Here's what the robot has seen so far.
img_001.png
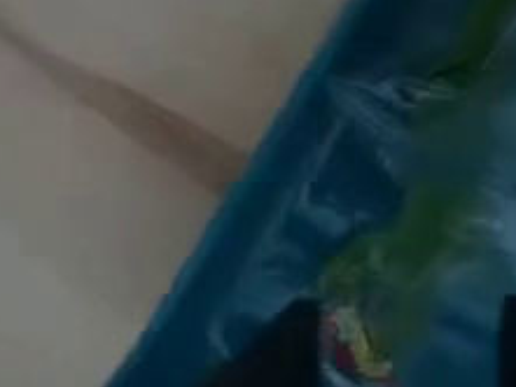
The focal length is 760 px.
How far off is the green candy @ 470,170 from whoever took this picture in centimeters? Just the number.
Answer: 14.2
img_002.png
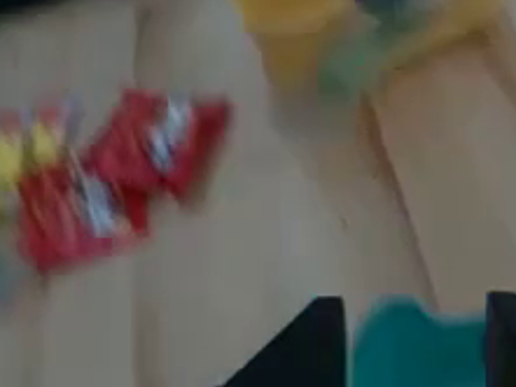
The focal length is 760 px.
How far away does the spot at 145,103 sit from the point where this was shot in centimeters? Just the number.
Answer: 43.7
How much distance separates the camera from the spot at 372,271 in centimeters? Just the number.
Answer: 34.4
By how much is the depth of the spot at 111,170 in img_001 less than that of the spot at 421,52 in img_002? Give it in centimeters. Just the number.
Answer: 25.1
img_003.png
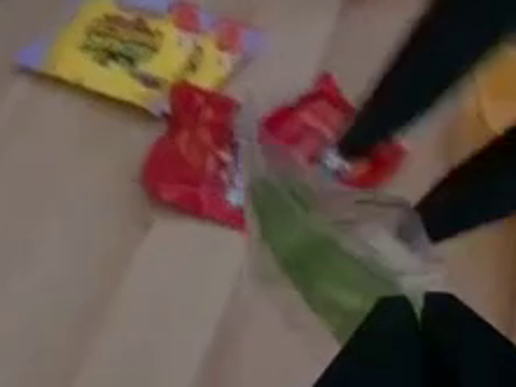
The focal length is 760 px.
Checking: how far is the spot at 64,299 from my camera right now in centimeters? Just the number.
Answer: 33.1
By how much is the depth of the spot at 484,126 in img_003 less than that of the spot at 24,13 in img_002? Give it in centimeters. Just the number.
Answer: 17.3
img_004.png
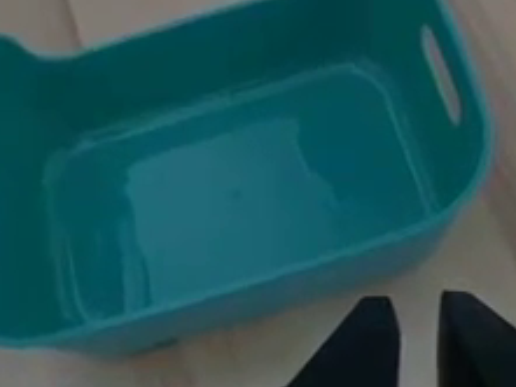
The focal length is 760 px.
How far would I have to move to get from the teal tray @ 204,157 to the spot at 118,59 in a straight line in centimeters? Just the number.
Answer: 4.4
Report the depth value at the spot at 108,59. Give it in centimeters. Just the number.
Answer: 25.9
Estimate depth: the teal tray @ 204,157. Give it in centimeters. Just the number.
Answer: 27.2
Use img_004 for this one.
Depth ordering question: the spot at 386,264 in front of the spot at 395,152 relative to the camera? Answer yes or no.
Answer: Yes
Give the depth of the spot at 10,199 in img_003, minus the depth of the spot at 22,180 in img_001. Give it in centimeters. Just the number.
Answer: 18.0
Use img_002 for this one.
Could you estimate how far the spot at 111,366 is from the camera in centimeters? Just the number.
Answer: 35.3
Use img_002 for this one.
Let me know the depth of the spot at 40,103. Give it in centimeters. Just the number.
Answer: 49.8
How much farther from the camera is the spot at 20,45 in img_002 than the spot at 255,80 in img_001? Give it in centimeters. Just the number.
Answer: 39.6
